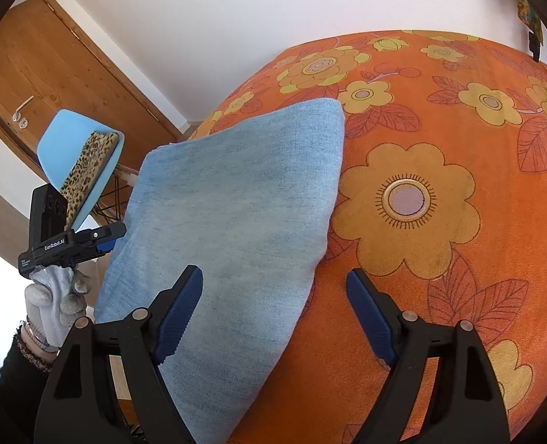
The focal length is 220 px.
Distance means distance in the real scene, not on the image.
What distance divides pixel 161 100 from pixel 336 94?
1.554 metres

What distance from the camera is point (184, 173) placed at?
0.688ft

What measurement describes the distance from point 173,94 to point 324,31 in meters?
1.189

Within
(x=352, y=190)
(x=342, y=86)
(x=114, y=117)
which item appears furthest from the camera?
(x=114, y=117)

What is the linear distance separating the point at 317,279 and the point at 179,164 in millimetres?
180

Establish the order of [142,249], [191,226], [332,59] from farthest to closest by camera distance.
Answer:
[332,59]
[142,249]
[191,226]

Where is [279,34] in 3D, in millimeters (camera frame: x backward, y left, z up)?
(-431, -17, 496)

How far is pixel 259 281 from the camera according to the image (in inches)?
4.78

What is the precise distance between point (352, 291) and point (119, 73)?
5.662ft

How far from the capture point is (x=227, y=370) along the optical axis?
102mm

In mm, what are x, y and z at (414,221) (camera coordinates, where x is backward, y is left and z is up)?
(-117, -87, -1)

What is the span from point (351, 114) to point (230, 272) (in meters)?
0.183

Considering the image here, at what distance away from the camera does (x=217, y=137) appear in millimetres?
190

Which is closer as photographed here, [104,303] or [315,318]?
[315,318]

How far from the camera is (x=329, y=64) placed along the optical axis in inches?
10.98

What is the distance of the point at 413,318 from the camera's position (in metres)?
0.068

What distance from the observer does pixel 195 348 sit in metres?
0.114

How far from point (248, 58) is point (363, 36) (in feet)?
1.400

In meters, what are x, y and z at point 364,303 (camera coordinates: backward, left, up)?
(-0.086, -0.039, -0.036)

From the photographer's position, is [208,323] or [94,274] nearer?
[208,323]

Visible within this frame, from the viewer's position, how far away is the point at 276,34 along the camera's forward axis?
43.5 centimetres

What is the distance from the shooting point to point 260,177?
0.154 metres

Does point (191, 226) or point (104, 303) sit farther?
point (104, 303)
